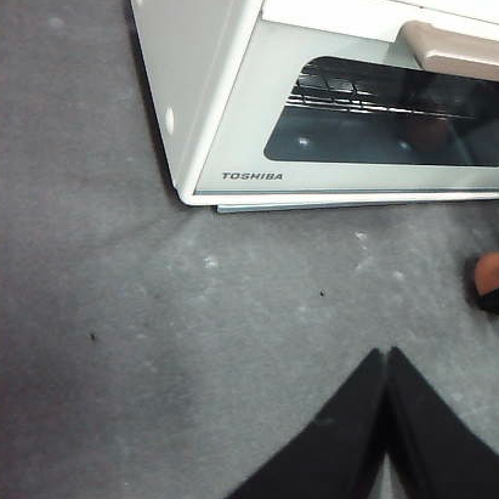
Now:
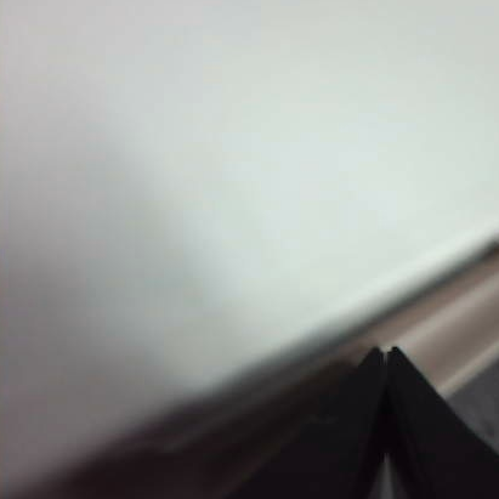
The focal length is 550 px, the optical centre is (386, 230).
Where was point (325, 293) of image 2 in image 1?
[496, 8]
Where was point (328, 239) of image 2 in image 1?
out of view
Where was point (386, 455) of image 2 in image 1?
on the gripper
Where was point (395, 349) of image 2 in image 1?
on the gripper
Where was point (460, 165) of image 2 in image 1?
out of view
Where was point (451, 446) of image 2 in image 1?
on the gripper
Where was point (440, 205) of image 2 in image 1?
out of view
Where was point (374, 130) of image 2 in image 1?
out of view
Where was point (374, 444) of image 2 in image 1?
on the gripper
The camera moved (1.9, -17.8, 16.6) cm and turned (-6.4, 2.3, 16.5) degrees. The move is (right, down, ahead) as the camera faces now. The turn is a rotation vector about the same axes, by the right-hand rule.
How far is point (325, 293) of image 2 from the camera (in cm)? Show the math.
Same point in image 1: (496, 8)
Lens distortion: small
Without the rotation = (496, 8) rotated by (6.4, -2.3, -16.5) degrees = (399, -86)
Parallax in y = -86 - 293 = -379 px
Pixels from centre = -86 - 230 = -316 px
Depth = (focal length * move down - pixels from centre * move ahead) / parallax = (550 * (-17.8) - (-316) * 16.6) / (-379) = (-9790 - (-5245.6)) / (-379) = -4544.4 / (-379) = 12.0 cm
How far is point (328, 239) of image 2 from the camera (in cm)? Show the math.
Same point in image 1: out of view, so can't triangulate
Depth by eye ≈ 12.9 cm
